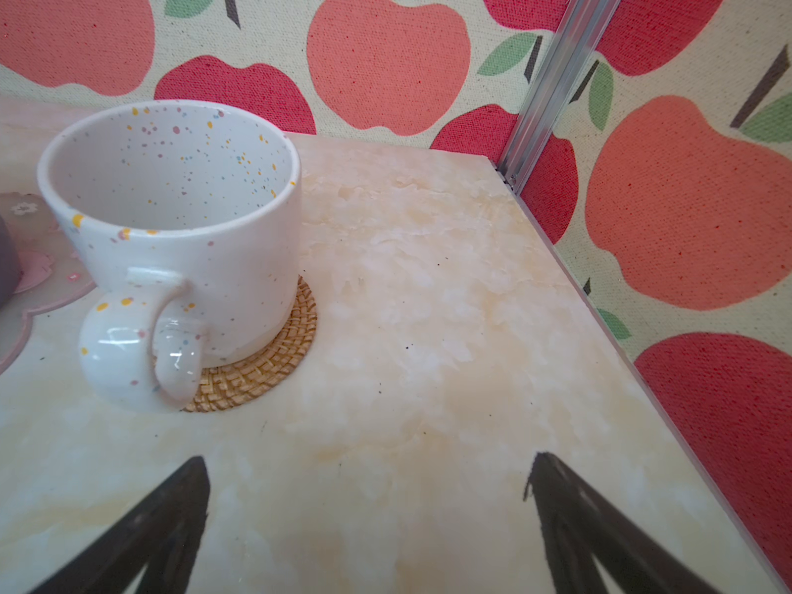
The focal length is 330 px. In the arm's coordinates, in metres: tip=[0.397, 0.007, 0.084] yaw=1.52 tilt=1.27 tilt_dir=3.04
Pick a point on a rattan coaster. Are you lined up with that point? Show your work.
Rattan coaster: pixel (238, 382)
Spot straight below the gripper: (339, 538)
Gap right in the picture ≈ -0.059 m
Gap up in the picture ≈ 0.060 m
Picture right, in the arm's axes = (cos(yaw), sin(yaw)) = (cos(1.52), sin(1.52)) = (0.051, 0.999)
Picture up, in the arm's axes = (-sin(yaw), cos(yaw)) = (-0.999, 0.051)
Move = gap right · picture right + gap up · picture up = -0.059 · (0.051, 0.999) + 0.060 · (-0.999, 0.051) = (-0.063, -0.056) m
Goal = tip + move = (0.397, 0.007) + (-0.063, -0.056) = (0.334, -0.049) m
Distance to move = √((-0.063)² + (-0.056)²) = 0.084 m
Lined up (within 0.02 m)? 0.084 ≥ 0.02, so no
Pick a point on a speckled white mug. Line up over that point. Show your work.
Speckled white mug: pixel (169, 182)
Spot straight below the gripper: (339, 538)
Gap right in the picture ≈ -0.106 m
Gap up in the picture ≈ 0.125 m
Picture right, in the arm's axes = (cos(yaw), sin(yaw)) = (cos(1.52), sin(1.52)) = (0.051, 0.999)
Picture up, in the arm's axes = (-sin(yaw), cos(yaw)) = (-0.999, 0.051)
Move = gap right · picture right + gap up · picture up = -0.106 · (0.051, 0.999) + 0.125 · (-0.999, 0.051) = (-0.130, -0.100) m
Goal = tip + move = (0.397, 0.007) + (-0.130, -0.100) = (0.267, -0.093) m
Distance to move = √((-0.130)² + (-0.100)²) = 0.164 m
Lined up before the move (within 0.02 m)? 0.164 ≥ 0.02, so no
